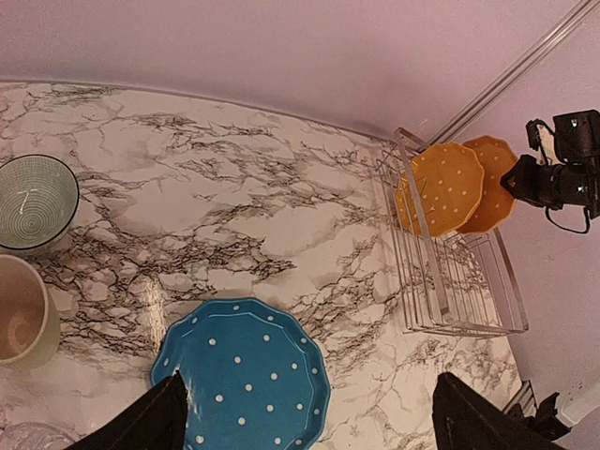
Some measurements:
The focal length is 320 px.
**Question:** How far forward of the tool tip is the small bowl at pixel <38, 185>, along the tool axis? Give it in cm.
**Answer:** 19.9 centimetres

**Question:** How far forward of the tool tip is the blue plate at pixel <247, 360>, along the tool axis? Give it in cm.
**Answer:** 16.9 centimetres

**Question:** How much should the hand move in the plane perpendicular to the gripper's axis to point right at the small bowl at pixel <38, 185>? Give it in cm.
**Answer:** 30.2 centimetres left, 2.4 centimetres up

**Question:** Looking at the image, is the blue plate at pixel <247, 360> situated on the gripper's left or right?
**Answer:** left

